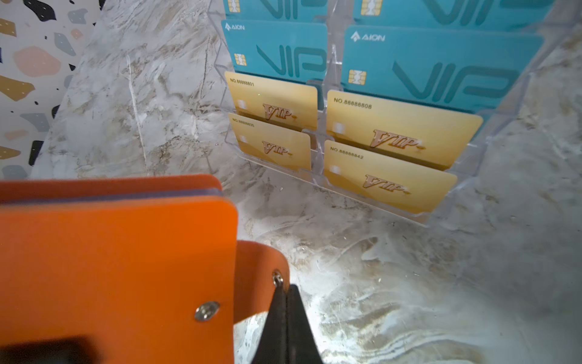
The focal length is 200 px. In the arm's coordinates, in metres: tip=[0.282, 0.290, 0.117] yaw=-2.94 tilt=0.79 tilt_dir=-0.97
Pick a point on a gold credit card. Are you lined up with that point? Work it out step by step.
Gold credit card: at (401, 183)
Going straight down, the gripper lands at: (324, 266)
Offset right in the picture ≈ 0.064 m
Offset up in the picture ≈ 0.058 m
Picture right, in the arm's axes = (cos(yaw), sin(yaw)) = (cos(-2.94), sin(-2.94)) = (-0.980, -0.200)
Picture up, in the arm's axes = (-sin(yaw), cos(yaw)) = (0.200, -0.980)
Move = offset right × picture right + offset up × picture up = 0.064 × (-0.980, -0.200) + 0.058 × (0.200, -0.980) = (-0.051, -0.070) m
Goal = tip + move = (0.282, 0.290) + (-0.051, -0.070) = (0.231, 0.220) m
Length of the move = √((-0.051)² + (-0.070)²) = 0.087 m
Lined up (within 0.02 m)? 0.087 ≥ 0.02, so no
